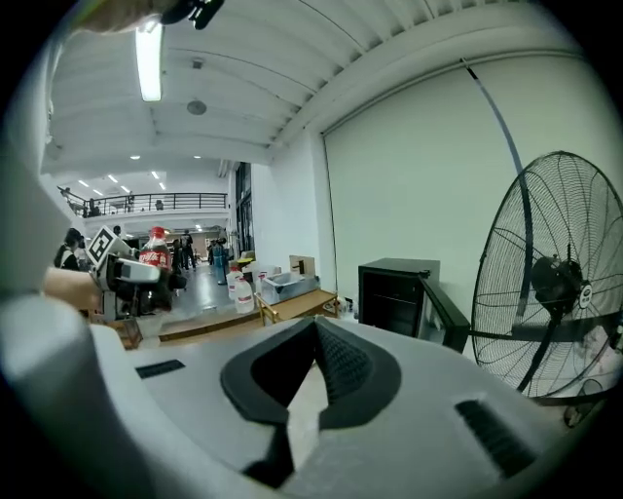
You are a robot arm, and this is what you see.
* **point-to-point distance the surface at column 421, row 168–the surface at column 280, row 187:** 1.83 m.
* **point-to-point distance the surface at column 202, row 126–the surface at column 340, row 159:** 1.95 m.
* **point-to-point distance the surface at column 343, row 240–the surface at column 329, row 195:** 0.55 m.
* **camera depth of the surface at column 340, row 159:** 1.48 m.
